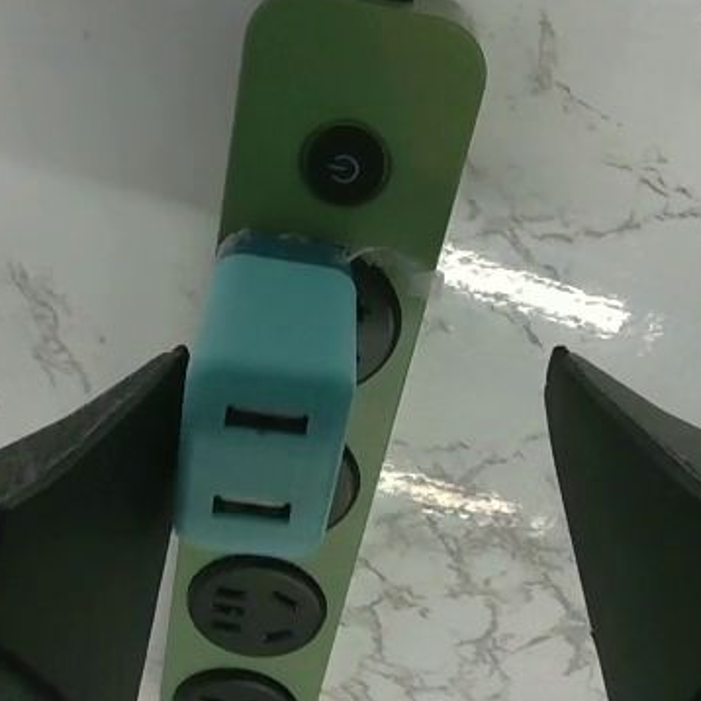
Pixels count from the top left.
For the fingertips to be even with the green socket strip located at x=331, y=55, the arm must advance 3.8 cm.
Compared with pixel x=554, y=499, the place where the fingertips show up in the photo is higher.
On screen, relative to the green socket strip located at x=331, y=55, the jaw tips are lower.
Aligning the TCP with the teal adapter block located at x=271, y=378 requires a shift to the left.
